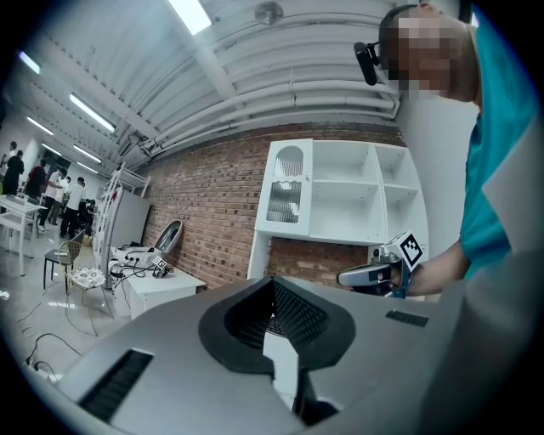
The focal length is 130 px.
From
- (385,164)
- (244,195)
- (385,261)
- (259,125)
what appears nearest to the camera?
(385,261)

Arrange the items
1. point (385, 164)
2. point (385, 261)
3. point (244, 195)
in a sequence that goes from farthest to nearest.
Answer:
point (244, 195) > point (385, 164) > point (385, 261)

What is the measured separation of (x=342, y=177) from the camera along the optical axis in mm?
894

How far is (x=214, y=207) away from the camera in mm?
1259

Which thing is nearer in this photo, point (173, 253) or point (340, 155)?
point (340, 155)

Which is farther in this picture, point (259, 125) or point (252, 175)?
point (259, 125)

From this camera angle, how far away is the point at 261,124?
4.533 feet

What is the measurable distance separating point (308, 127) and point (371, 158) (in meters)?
0.852

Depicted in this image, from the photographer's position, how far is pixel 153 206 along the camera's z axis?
1.702 meters

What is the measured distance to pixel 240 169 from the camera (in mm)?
1294

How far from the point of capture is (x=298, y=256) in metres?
0.906

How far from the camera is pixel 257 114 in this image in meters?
1.276

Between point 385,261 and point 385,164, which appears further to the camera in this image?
point 385,164

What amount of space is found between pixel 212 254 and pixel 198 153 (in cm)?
150.8

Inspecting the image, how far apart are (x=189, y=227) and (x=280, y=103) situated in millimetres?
1636

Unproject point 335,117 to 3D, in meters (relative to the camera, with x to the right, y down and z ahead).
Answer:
(0.699, -1.076, 1.121)

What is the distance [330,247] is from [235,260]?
758 mm

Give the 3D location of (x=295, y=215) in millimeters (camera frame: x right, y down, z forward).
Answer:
(126, -2, 667)

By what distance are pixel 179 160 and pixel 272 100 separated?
173.1 cm

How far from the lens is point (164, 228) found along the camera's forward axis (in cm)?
145.7

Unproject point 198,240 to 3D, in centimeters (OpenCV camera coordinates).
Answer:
(-75.2, 26.0, 121.2)

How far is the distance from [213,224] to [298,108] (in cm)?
148.0

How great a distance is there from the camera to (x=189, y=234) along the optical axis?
1.270 meters
